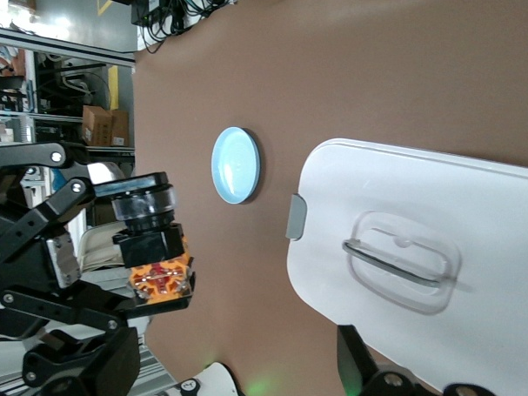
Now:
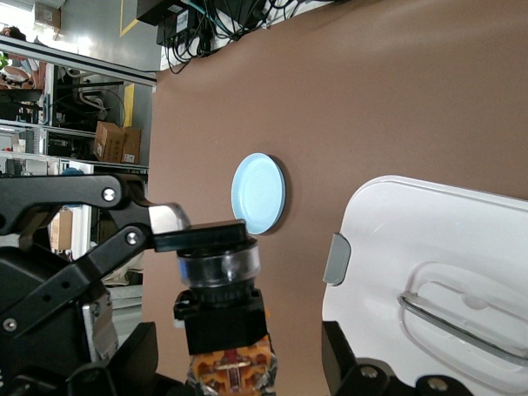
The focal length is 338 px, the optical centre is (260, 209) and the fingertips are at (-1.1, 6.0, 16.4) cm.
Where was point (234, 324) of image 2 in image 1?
[156, 244]
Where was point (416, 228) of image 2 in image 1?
[357, 183]
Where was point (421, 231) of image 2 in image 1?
[361, 186]
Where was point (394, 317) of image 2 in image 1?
[344, 262]
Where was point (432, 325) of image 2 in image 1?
[371, 265]
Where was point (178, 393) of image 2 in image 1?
[126, 303]
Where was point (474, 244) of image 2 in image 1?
[402, 192]
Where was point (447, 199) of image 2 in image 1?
[380, 156]
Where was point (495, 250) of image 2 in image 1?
[417, 196]
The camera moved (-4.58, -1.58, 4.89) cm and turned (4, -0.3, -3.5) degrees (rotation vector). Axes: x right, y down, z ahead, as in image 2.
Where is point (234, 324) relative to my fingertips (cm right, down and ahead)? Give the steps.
Match in image 1: (156, 244)
Lens distortion: small
Without the rotation = (156, 244) rotated by (-4, 0.3, 3.5) degrees = (154, 262)
Shift in x = 154 − 234 = -80 px
Pixels from centre = 154 − 260 = -106 px
Depth = (focal length × move right − pixels from centre × move ahead) / shift = (338 × (-4.58) − (-106) × 4.89) / (-80) = (-1548.04 − (-518.34)) / (-80) = -1029.7 / (-80) = 12.9 cm
Right of the camera = (x − centre x) × depth / focal length = (234 − 260) × 12.9 / 338 = -1.0 cm
Down from the camera = (y − centre y) × depth / focal length = (324 − 209) × 12.9 / 338 = 4.4 cm
From the fingertips = (right, down, depth) − fingertips = (-1.0, 4.4, 12.9) − (-1.1, 6.0, 16.4) = (0.1, -1.6, -3.5) cm
Is that point where the fingertips would close? no
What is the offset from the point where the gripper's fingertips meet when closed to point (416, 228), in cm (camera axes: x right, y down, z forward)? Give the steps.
Match in image 1: (357, 183)
Lens distortion: small
Without the rotation = (357, 183) rotated by (-4, 0.3, 3.5) degrees = (359, 213)
Shift in x = 359 − 416 = -57 px
Pixels from centre = 359 − 260 = 99 px
Depth = (focal length × move right − pixels from centre × move ahead) / shift = (338 × (-4.58) − 99 × 4.89) / (-57) = (-1548.04 − 484.11) / (-57) = -2032.15 / (-57) = 35.7 cm
Right of the camera ≈ 16.6 cm
Down from the camera ≈ 2.0 cm
From the fingertips = (right, down, depth) − fingertips = (16.6, 2.0, 35.7) − (-1.1, 6.0, 16.4) = (17.7, -4.0, 19.3) cm
Is that point where the fingertips would close? no
